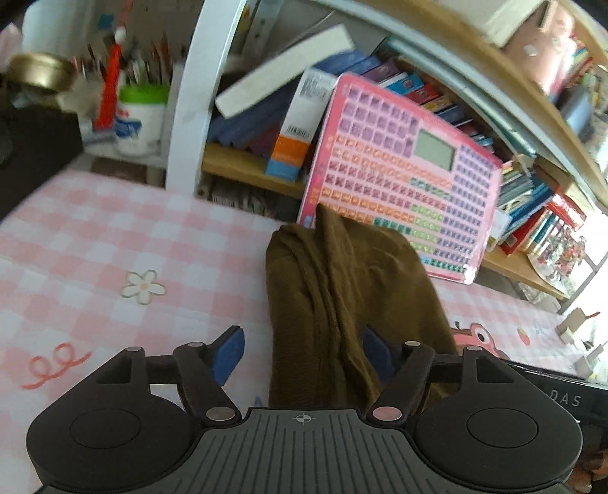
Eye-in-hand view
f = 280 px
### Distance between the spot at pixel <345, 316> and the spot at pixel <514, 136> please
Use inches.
It comes to 14.7 inches.

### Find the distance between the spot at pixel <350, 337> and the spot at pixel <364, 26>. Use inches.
18.5 inches

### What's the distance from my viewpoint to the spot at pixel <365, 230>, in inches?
Estimated at 11.1 inches.

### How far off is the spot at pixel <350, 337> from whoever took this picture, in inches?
Its depth is about 6.9 inches.

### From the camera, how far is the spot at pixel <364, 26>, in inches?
About 13.3 inches from the camera.

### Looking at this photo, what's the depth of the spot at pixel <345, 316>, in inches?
The depth is 7.3 inches.

